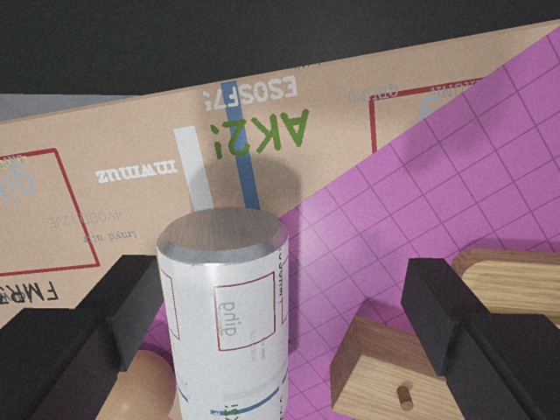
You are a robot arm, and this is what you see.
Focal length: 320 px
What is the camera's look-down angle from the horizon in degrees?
70°
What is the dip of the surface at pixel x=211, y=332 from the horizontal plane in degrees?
2°
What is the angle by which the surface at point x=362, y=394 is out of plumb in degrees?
90°
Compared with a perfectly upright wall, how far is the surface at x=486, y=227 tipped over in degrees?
90°
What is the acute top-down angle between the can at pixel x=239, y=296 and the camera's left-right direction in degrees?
90°
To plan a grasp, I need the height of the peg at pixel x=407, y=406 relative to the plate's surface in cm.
1.0 centimetres
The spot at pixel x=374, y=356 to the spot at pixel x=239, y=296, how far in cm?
9.3 centimetres
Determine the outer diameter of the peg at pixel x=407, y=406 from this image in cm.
0.7 centimetres
